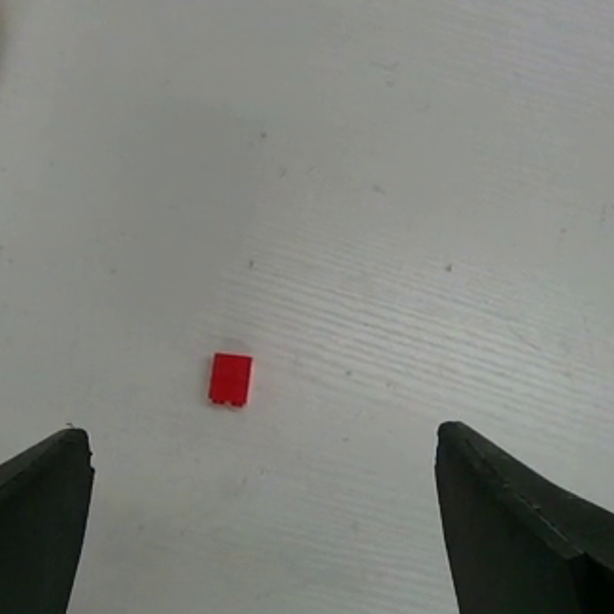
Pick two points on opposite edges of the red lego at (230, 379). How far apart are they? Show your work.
True size ≈ 2.2 cm
Opposite edges: (227, 405), (234, 353)
Size in the image = √((234 − 227)² + (405 − 353)²) = 52 px
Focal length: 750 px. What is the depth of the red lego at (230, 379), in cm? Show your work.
Depth = focal length × true size / size in the image = 750 × 2.2 / 52 = 31.7 cm
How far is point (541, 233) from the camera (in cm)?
33.4
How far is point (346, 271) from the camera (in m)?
0.329
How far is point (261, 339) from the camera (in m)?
0.325
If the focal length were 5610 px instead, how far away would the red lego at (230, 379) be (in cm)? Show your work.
Depth = focal length × true size / size in the image = 5610 × 2.2 / 52 = 237.3 cm
